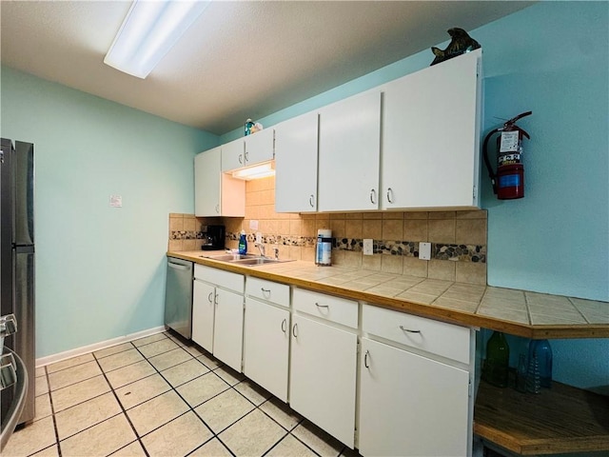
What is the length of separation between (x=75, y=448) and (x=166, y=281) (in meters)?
1.60

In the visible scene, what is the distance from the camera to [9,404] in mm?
563

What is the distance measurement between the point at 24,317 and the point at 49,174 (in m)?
1.25

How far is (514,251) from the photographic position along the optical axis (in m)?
1.31

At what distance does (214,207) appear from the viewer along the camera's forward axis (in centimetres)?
270

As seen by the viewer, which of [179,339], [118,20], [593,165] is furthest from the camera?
[179,339]

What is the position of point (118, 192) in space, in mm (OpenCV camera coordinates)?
(-1833, -352, 2424)

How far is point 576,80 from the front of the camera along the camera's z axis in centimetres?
118

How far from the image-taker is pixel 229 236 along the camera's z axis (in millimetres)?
3074

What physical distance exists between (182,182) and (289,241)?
1.55 meters

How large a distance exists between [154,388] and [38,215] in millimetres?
1685

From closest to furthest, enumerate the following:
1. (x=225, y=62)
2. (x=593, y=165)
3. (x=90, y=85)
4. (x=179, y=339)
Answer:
(x=593, y=165)
(x=225, y=62)
(x=90, y=85)
(x=179, y=339)

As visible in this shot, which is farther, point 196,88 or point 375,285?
point 196,88

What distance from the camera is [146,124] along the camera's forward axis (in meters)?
2.59

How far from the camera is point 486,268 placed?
54.4 inches

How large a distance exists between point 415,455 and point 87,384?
224cm

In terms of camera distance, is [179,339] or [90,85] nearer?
[90,85]

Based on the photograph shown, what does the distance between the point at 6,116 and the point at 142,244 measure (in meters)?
1.37

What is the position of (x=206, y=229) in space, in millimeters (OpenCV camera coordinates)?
(-1262, 18, 3152)

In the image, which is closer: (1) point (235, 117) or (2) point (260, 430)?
(2) point (260, 430)

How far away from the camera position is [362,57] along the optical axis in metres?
1.70

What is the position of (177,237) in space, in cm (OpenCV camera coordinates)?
(-149, 11, 288)

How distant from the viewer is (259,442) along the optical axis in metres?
1.37
